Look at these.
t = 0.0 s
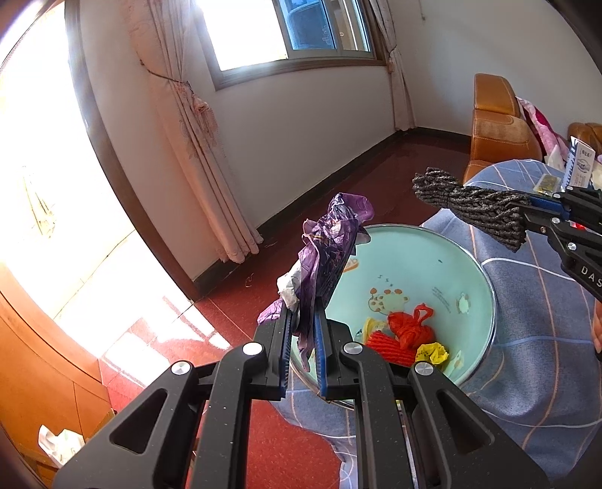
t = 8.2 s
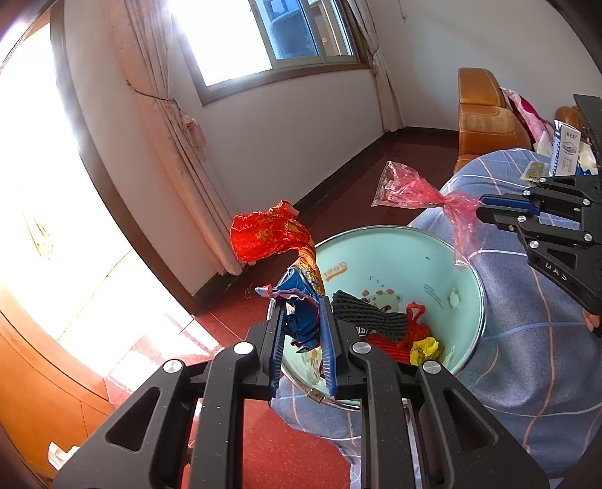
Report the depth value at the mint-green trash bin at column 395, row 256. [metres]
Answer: 0.30 m
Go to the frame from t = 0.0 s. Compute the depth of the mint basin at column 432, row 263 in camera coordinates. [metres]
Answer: 0.27 m
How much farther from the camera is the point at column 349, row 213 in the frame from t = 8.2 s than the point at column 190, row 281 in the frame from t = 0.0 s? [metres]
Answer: 0.41 m
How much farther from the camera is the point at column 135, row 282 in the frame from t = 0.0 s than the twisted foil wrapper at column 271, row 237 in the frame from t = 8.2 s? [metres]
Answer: 1.22 m
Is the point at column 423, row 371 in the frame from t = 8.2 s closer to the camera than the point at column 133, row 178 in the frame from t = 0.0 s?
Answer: yes
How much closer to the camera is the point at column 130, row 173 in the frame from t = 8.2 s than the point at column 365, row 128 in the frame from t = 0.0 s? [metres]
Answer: 1.06 m
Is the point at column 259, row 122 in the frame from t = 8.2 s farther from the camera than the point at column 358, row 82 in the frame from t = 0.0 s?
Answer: no
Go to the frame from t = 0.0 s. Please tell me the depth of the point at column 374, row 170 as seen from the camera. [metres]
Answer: 1.78 m
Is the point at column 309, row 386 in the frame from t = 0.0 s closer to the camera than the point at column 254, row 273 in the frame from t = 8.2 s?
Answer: yes
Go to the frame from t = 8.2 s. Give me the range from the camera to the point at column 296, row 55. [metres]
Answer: 1.21 m
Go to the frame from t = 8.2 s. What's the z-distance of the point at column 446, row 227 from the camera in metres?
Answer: 0.26 m
